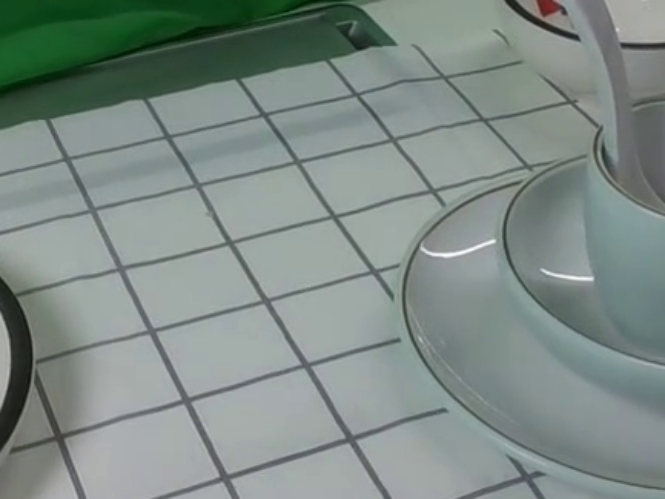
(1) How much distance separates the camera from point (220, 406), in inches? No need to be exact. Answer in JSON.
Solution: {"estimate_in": 20}
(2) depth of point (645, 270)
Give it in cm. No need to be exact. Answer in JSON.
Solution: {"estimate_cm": 48}
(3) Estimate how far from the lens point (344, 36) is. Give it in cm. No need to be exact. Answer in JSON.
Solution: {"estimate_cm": 71}
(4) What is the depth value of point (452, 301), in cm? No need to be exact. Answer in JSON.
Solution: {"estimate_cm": 53}
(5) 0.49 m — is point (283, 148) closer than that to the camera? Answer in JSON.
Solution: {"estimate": false}
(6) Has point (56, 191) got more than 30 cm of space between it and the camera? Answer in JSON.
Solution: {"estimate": true}
